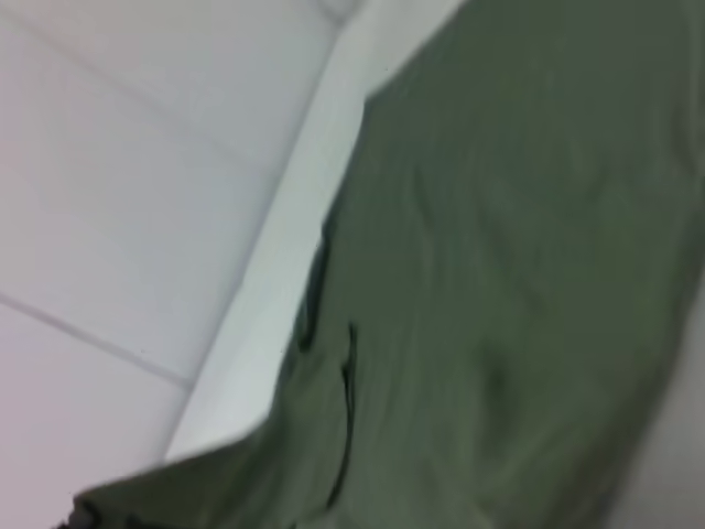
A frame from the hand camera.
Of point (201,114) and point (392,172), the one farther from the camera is point (201,114).
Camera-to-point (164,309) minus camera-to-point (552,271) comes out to 65.7 centimetres.
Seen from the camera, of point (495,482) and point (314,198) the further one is point (314,198).
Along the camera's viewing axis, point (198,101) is 116.0 centimetres out.
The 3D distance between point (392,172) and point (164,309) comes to 51.0 centimetres.
